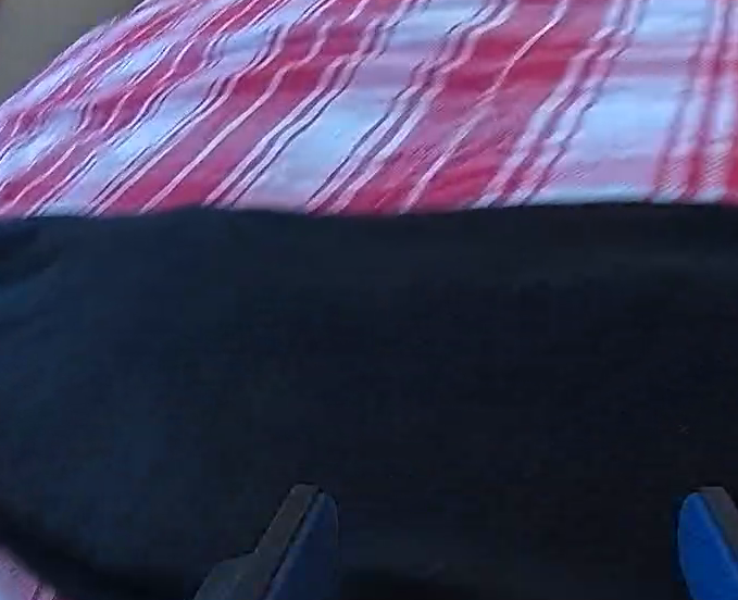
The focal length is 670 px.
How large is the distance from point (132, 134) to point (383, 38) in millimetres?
192

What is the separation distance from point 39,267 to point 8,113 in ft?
1.438

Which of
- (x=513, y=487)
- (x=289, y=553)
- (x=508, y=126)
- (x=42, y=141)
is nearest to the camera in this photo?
(x=289, y=553)

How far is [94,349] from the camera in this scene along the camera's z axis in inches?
10.04

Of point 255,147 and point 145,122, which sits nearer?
point 255,147

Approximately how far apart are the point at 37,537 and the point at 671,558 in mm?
195

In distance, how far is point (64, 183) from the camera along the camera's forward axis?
1.429 feet

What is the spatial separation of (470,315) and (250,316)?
0.083 metres

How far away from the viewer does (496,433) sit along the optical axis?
156 mm

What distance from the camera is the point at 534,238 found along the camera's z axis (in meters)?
0.207

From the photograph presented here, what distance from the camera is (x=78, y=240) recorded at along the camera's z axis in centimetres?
33.9

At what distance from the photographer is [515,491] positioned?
143 mm

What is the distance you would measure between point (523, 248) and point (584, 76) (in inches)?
6.71

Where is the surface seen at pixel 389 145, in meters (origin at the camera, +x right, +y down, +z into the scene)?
(0.009, -0.078, 0.331)

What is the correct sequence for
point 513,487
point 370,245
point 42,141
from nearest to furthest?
point 513,487 → point 370,245 → point 42,141

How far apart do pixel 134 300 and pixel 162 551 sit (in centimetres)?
12.6

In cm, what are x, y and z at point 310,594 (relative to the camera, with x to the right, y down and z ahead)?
(-1.1, 4.6, 9.8)

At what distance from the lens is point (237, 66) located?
19.18 inches

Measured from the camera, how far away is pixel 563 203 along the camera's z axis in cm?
22.4

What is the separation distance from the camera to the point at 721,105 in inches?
10.09

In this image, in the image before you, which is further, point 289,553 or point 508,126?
point 508,126

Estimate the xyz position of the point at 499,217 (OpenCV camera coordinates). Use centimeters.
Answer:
(4.4, -2.8, 22.6)

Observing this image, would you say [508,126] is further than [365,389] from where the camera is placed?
Yes
